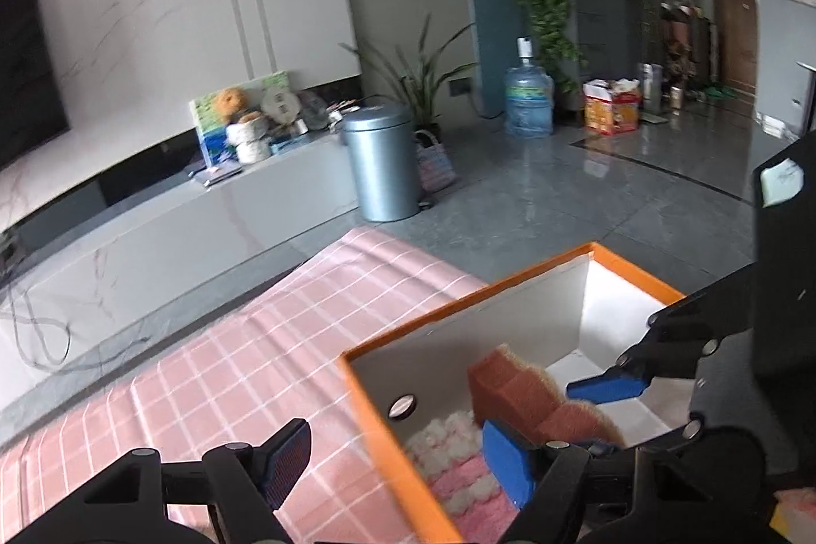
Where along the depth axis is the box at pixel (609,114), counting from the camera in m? 2.04
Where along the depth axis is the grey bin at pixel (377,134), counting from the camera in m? 1.32
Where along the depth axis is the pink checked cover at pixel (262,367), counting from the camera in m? 0.40
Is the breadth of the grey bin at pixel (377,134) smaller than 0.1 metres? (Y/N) N
